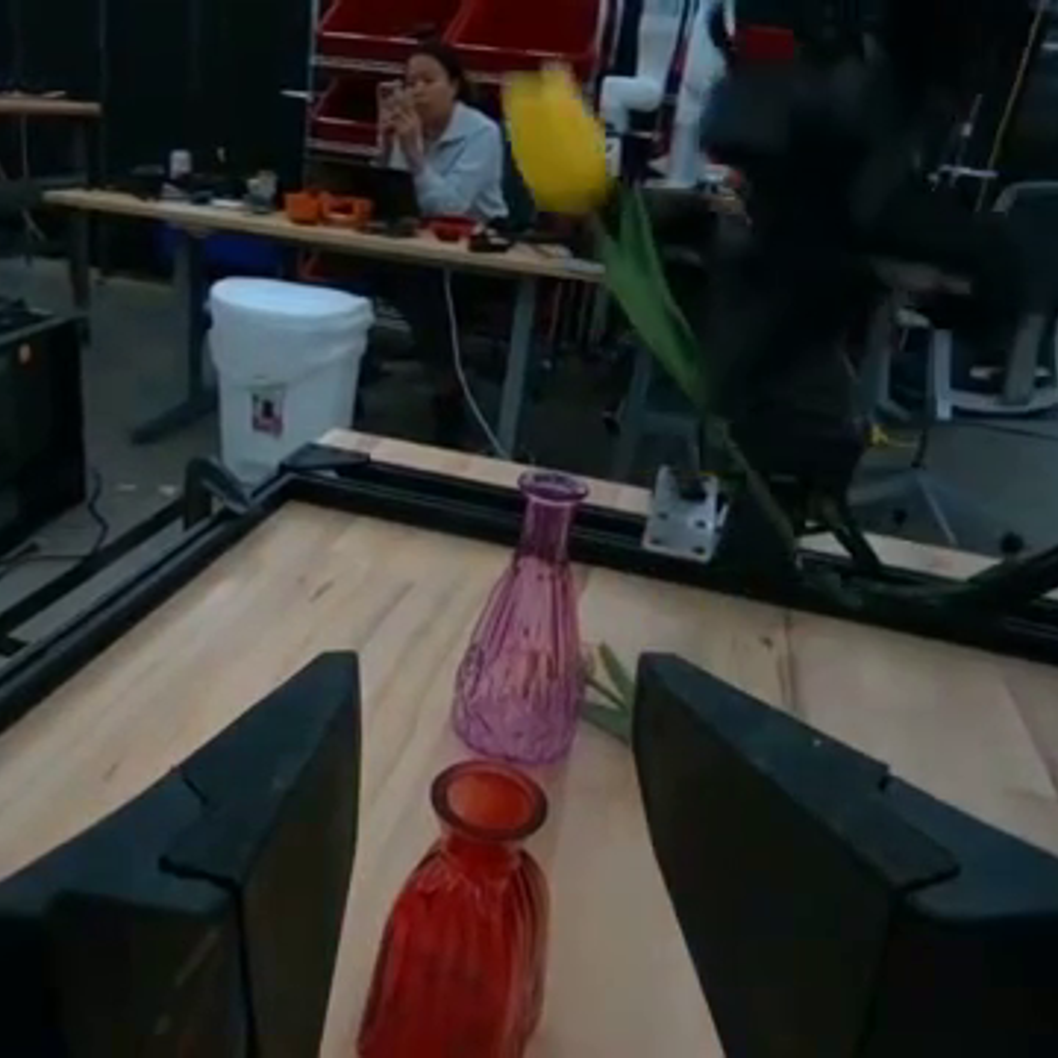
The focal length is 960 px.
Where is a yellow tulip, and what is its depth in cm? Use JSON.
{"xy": [556, 136], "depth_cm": 35.2}
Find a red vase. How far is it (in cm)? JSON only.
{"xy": [454, 1009], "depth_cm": 31.1}
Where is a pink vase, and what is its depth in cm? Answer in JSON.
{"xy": [518, 674], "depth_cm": 48.6}
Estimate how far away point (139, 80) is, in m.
3.906
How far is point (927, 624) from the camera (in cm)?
66.4
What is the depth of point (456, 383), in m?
3.298
